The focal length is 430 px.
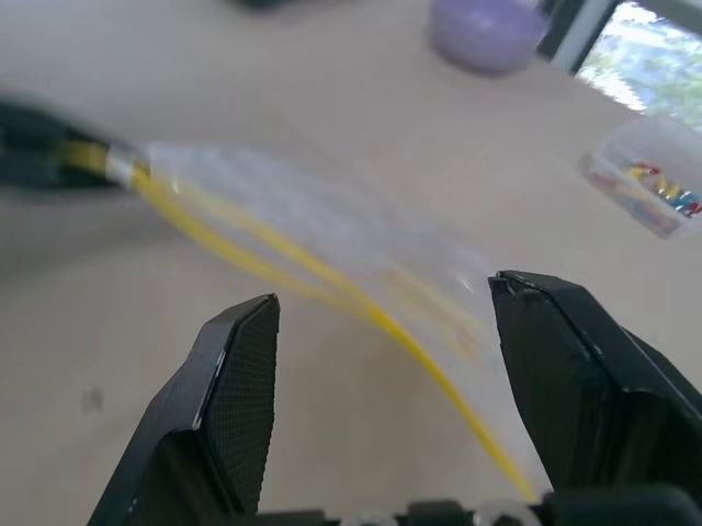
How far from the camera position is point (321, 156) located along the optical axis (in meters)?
0.32

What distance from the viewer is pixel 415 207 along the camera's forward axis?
0.30 meters

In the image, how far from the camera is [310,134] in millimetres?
336

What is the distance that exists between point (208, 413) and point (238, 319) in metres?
0.02

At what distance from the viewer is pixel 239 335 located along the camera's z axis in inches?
2.97

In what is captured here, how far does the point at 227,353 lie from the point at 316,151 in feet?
0.88

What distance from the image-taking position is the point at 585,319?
6.7 cm

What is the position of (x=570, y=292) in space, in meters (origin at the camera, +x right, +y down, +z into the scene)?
(0.040, 0.005, 0.074)

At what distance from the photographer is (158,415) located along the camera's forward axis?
0.06 meters

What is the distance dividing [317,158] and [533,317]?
25.6cm

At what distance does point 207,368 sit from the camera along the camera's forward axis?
0.221 feet

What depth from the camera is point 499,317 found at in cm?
9.7

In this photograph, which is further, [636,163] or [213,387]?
[636,163]

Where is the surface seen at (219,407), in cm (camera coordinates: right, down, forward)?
(-1.9, 2.2, 6.5)

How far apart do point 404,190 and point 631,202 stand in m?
0.21

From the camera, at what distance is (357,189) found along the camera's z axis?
296 mm

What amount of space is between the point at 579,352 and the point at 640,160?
0.43 meters

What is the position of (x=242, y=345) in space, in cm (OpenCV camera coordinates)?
(-1.8, 1.5, 7.6)

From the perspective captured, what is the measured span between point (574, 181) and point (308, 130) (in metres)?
0.24
